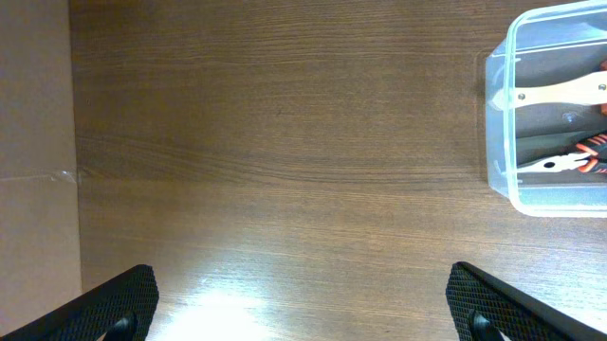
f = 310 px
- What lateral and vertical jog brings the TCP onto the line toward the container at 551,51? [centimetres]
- right: 28.1 cm, up: 4.3 cm
